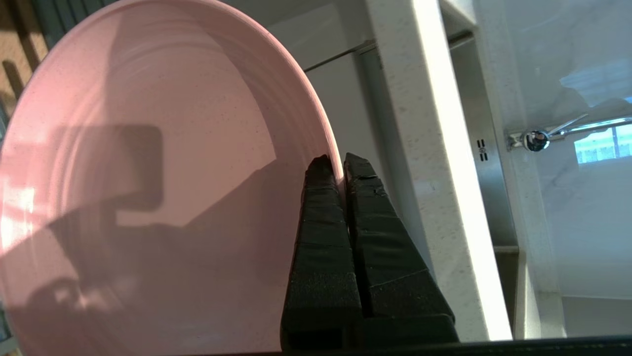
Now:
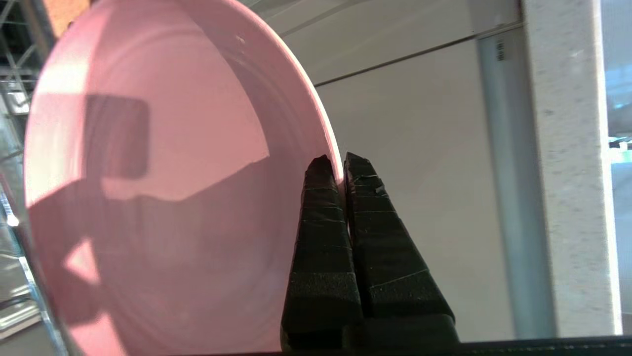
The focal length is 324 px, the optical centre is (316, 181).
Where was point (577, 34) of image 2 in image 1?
[410, 47]
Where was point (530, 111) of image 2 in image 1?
[394, 109]
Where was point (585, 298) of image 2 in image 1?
[452, 263]
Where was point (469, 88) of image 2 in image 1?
[353, 93]
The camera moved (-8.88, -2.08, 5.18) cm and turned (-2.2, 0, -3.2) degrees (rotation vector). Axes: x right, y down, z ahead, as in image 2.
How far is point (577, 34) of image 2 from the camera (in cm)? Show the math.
Same point in image 1: (410, 47)
Lens distortion: small
With the camera's turn undone = (410, 47) rotated by (2.2, 0, 3.2) degrees = (419, 38)
Disparity in x = 419 - 577 = -158 px
Pixels from centre = 419 - 316 = 103 px
Depth = (focal length · move right - pixels from centre · move ahead) / disparity = (324 · (-8.88) - 103 · 5.18) / (-158) = (-2877.12 - 533.54) / (-158) = -3410.66 / (-158) = 21.6 cm
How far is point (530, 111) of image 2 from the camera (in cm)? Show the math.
Same point in image 1: (394, 109)
Lens distortion: small
With the camera's turn undone = (394, 109) rotated by (2.2, 0, 3.2) degrees = (399, 100)
Disparity in x = 399 - 530 = -131 px
Pixels from centre = 399 - 316 = 83 px
Depth = (focal length · move right - pixels from centre · move ahead) / disparity = (324 · (-8.88) - 83 · 5.18) / (-131) = (-2877.12 - 429.94) / (-131) = -3307.06 / (-131) = 25.2 cm
